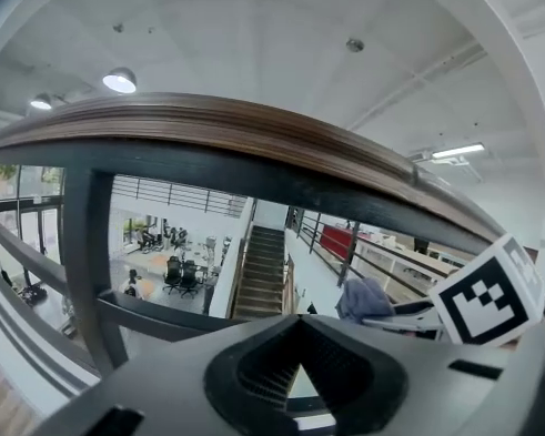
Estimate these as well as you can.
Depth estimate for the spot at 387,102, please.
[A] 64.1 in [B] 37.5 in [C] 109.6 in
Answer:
[C]
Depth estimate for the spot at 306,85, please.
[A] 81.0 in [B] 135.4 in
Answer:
[B]
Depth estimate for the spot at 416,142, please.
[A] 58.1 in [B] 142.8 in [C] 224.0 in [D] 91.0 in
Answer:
[B]
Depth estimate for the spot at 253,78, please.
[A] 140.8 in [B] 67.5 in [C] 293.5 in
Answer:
[A]
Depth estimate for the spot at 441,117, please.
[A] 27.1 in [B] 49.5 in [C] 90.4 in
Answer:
[C]
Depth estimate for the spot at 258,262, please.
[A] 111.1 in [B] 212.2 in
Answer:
[B]
